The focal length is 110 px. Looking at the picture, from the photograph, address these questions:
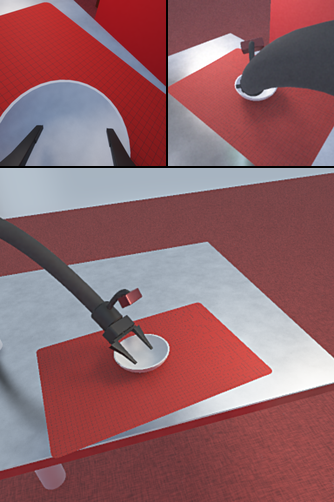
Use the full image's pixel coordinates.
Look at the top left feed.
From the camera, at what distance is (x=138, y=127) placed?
167 millimetres

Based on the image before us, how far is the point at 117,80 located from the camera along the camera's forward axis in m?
0.200

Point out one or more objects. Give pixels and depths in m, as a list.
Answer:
- bowl (64, 124): 0.146 m

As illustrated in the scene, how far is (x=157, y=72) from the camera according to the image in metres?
0.534

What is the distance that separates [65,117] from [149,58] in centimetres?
53.1

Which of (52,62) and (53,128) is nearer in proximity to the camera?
(53,128)

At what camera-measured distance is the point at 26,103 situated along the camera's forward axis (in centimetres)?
13.0

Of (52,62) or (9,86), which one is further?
(52,62)

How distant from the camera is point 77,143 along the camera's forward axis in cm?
13.9

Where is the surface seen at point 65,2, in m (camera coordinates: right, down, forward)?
(-0.044, -0.203, 0.289)

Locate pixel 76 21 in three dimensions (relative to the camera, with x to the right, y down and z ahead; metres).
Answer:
(-0.014, -0.140, 0.260)

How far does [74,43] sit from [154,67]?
1.534 feet

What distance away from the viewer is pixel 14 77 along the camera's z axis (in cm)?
16.9

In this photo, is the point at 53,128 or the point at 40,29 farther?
the point at 40,29

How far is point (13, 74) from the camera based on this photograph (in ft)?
0.562

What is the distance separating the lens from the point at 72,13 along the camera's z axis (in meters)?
0.272

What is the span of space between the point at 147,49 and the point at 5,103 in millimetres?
570

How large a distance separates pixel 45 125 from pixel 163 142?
16.5 cm
